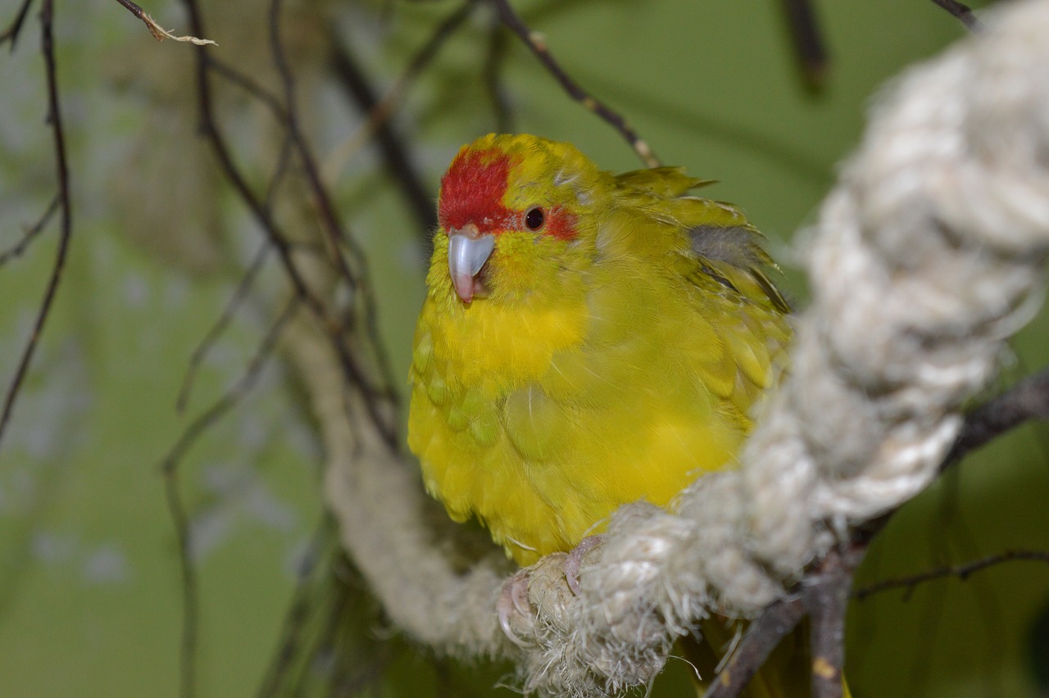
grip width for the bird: 10.1 cm.
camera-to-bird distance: 34.9 cm.
